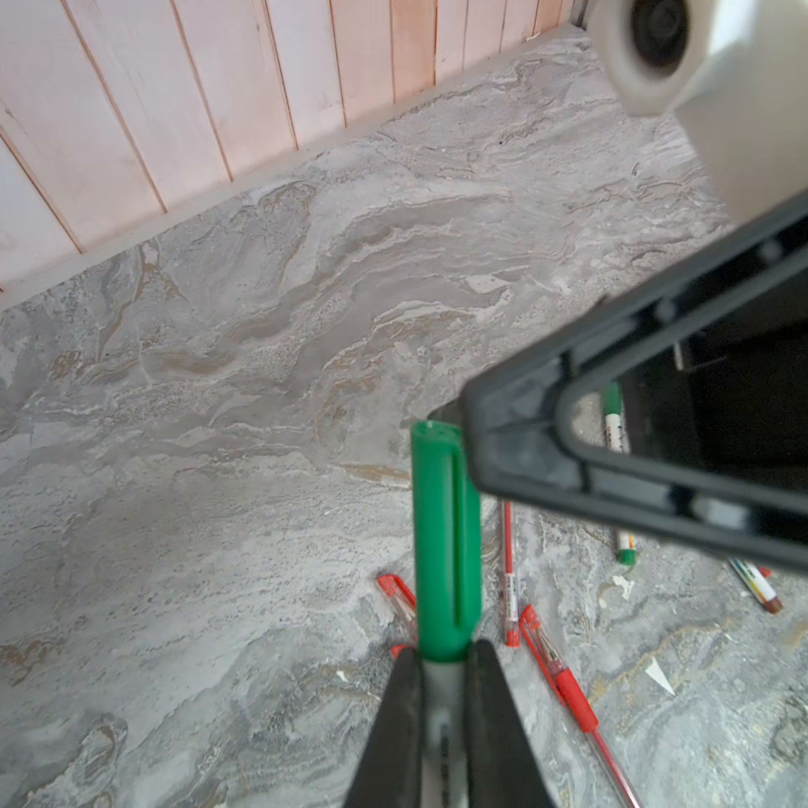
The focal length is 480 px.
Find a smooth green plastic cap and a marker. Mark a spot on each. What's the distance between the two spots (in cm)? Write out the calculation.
Smooth green plastic cap: at (444, 533), depth: about 7.8 cm
Marker: at (442, 700), depth: about 8.0 cm
Offset across the image: about 2.7 cm
Depth offset = 8.0 - 7.8 = 0.2 cm
Straight-line distance = sqrt(offset across the image^2 + depth offset^2) = sqrt(2.7^2 + 0.2^2) = 2.7 cm
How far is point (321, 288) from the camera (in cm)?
38.6
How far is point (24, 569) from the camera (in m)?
0.273
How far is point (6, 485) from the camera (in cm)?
29.3
